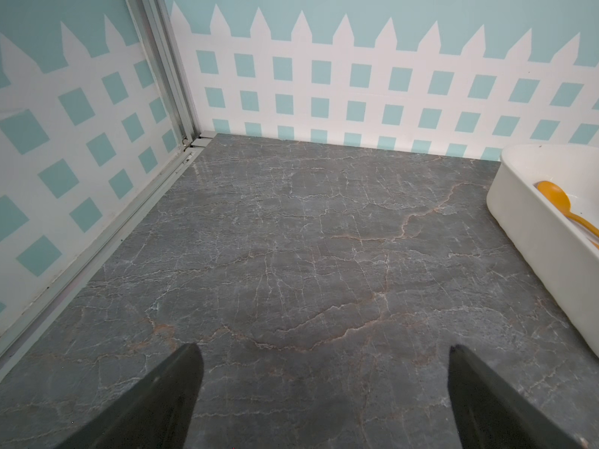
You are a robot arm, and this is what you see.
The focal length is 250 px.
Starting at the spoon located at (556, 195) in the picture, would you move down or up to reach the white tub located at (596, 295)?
down
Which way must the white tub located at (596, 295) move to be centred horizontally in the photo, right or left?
left
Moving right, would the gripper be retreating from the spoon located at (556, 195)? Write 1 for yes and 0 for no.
0
